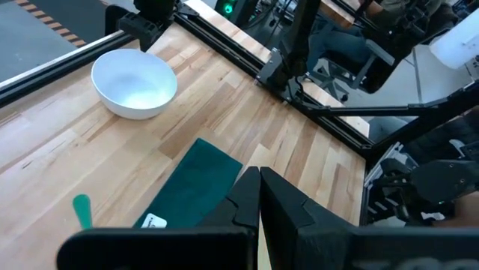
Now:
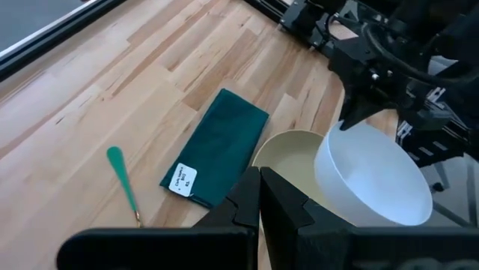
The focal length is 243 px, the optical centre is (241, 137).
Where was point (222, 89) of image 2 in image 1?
[198, 139]
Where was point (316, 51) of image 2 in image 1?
[289, 105]
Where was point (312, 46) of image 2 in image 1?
[285, 100]
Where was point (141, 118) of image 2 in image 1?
[115, 164]
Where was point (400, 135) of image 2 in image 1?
[367, 186]
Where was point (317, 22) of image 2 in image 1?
[290, 80]
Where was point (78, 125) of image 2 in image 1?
[46, 171]
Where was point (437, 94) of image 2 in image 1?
[397, 149]
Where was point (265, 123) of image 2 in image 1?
[239, 172]
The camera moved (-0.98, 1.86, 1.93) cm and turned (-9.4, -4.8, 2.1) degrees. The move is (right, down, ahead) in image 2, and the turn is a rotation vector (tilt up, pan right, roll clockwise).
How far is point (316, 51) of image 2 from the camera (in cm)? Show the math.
In image 1: (289, 105)
Lens distortion: small
Without the rotation = (289, 105) rotated by (9.4, 4.8, -2.1) degrees = (311, 60)
Disparity in y = 60 - 51 = 9 px, too small to triangulate
Depth ≈ 67.9 cm
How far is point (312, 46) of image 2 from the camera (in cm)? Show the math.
In image 1: (285, 100)
Lens distortion: small
Without the rotation = (285, 100) rotated by (9.4, 4.8, -2.1) degrees = (306, 55)
Disparity in y = 55 - 46 = 9 px, too small to triangulate
Depth ≈ 66.8 cm
